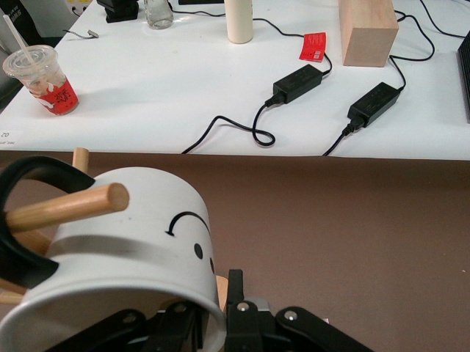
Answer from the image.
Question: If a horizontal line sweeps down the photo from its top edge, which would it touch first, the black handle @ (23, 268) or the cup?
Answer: the cup

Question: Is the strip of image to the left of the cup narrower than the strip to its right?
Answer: yes

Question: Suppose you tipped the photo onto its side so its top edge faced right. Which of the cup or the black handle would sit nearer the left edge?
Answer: the black handle

